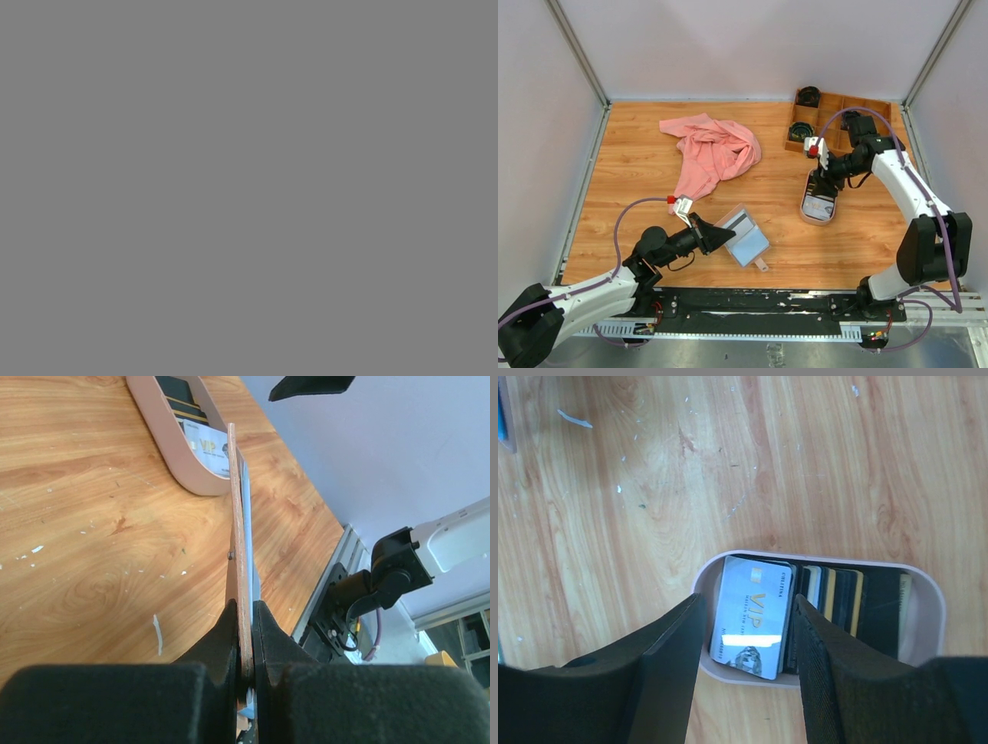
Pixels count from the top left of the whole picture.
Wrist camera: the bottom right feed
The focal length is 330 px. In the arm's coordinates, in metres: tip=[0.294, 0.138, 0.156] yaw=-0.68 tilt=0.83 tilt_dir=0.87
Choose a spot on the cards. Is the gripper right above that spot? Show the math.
Cards: pixel (753, 607)
Spot straight below the gripper: (749, 580)
Gap right in the image ≈ 0.003 m
Gap up in the image ≈ -0.021 m
Image right, in the arm's axes = (cos(yaw), sin(yaw)) = (cos(-0.68), sin(-0.68)) = (0.778, -0.629)
Image up, in the arm's axes = (-sin(yaw), cos(yaw)) = (0.629, 0.778)
Move = gap right * image right + gap up * image up = 0.003 * (0.778, -0.629) + (-0.021) * (0.629, 0.778) = (-0.011, -0.018) m
Target = tip + move = (0.294, 0.138) + (-0.011, -0.018) = (0.283, 0.120) m
Distance to move = sqrt((-0.011)^2 + (-0.018)^2) = 0.021 m
Lined up (within 0.02 m)? 0.021 >= 0.02, so no
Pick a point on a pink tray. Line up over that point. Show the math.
Pink tray: pixel (931, 607)
Spot straight below the gripper: (749, 580)
Gap right in the image ≈ 0.139 m
Gap up in the image ≈ -0.021 m
Image right, in the arm's axes = (cos(yaw), sin(yaw)) = (cos(-0.68), sin(-0.68)) = (0.778, -0.629)
Image up, in the arm's axes = (-sin(yaw), cos(yaw)) = (0.629, 0.778)
Move = gap right * image right + gap up * image up = 0.139 * (0.778, -0.629) + (-0.021) * (0.629, 0.778) = (0.095, -0.104) m
Target = tip + move = (0.294, 0.138) + (0.095, -0.104) = (0.389, 0.034) m
Distance to move = sqrt(0.095^2 + (-0.104)^2) = 0.141 m
Lined up before the move (within 0.02 m)? 0.141 >= 0.02, so no
